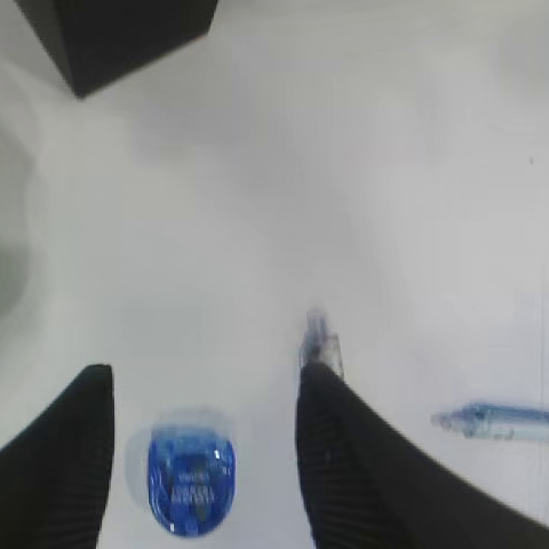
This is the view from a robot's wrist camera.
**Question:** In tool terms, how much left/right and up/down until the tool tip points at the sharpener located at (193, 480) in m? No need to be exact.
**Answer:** Move 0.00 m left and 0.09 m down.

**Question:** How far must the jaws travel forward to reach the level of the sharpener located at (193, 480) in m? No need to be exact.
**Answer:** Roughly 0.08 m ahead of the tips.

